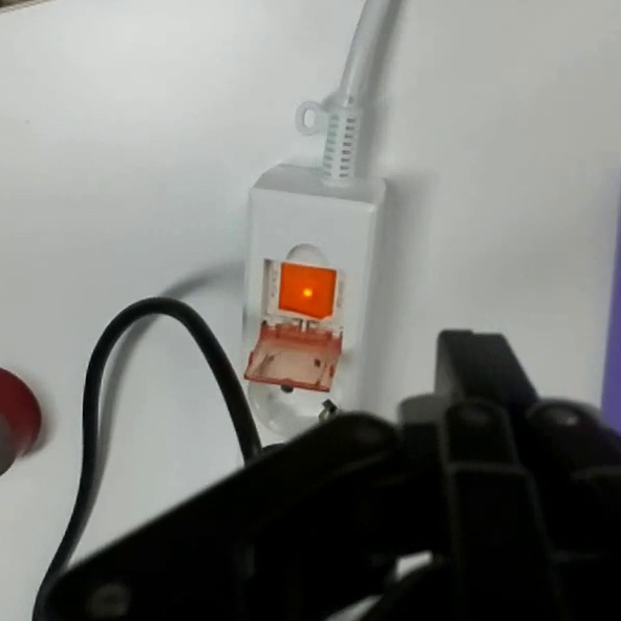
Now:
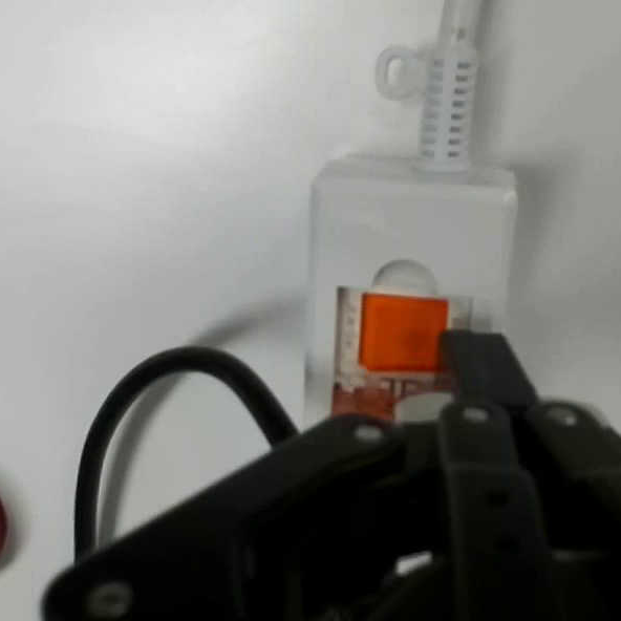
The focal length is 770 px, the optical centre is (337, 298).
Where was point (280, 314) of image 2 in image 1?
[225, 274]
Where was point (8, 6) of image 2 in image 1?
[42, 59]
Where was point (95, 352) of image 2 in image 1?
[104, 298]
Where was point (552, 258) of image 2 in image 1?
[415, 243]
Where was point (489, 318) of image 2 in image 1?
[358, 287]
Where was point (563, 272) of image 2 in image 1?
[423, 252]
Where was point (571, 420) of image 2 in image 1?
on the gripper
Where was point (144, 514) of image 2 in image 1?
[138, 411]
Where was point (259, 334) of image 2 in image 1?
[210, 287]
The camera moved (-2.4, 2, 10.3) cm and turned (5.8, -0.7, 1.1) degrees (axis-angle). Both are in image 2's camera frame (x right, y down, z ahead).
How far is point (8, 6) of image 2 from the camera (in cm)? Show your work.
In image 1: (42, 59)
Lens distortion: small
With the camera's turn undone = (42, 59) rotated by (-5.8, 0.7, -1.1) degrees = (56, 148)
Shift in y = 148 - 6 = 142 px
Pixels from centre = 148 - 298 = -150 px
Depth = (focal length * move down - pixels from centre * move ahead) / shift = (770 * 2 - (-150) * 10.3) / 142 = (1540 - (-1545)) / 142 = 3085 / 142 = 21.7 cm
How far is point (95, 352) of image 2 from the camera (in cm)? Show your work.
In image 1: (104, 298)
Lens distortion: small
With the camera's turn undone = (104, 298) rotated by (-5.8, 0.7, -1.1) degrees = (114, 380)
Shift in y = 380 - 352 = 28 px
Pixels from centre = 380 - 298 = 82 px
Depth = (focal length * move down - pixels from centre * move ahead) / shift = (770 * 2 - 82 * 10.3) / 28 = (1540 - 844.6) / 28 = 695.4 / 28 = 24.8 cm
